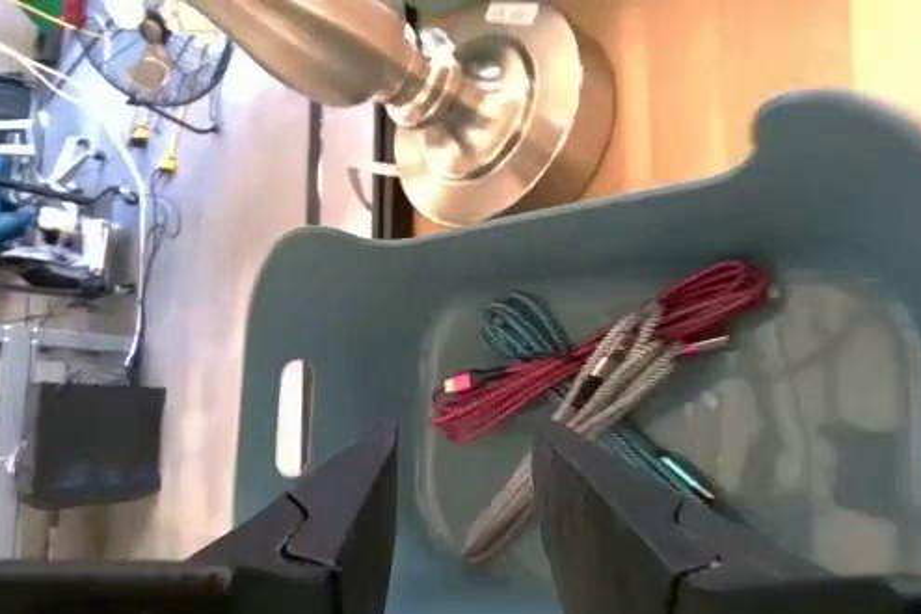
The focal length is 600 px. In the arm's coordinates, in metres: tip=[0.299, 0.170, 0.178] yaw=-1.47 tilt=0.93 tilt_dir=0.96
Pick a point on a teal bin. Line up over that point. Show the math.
Teal bin: at (830, 417)
Going straight down, the gripper lands at: (771, 456)
Error right in the picture ≈ 0.022 m
Error up in the picture ≈ 0.014 m
Picture right, in the arm's axes = (cos(yaw), sin(yaw)) = (cos(-1.47), sin(-1.47)) = (0.101, -0.995)
Picture up, in the arm's axes = (-sin(yaw), cos(yaw)) = (0.995, 0.101)
Move = error right × picture right + error up × picture up = 0.022 × (0.101, -0.995) + 0.014 × (0.995, 0.101) = (0.016, -0.020) m
New position = tip + move = (0.299, 0.170) + (0.016, -0.020) = (0.315, 0.150) m
Distance to move = √(0.016² + (-0.020)²) = 0.026 m
Already lined up (within 0.02 m)? 0.026 ≥ 0.02, so no
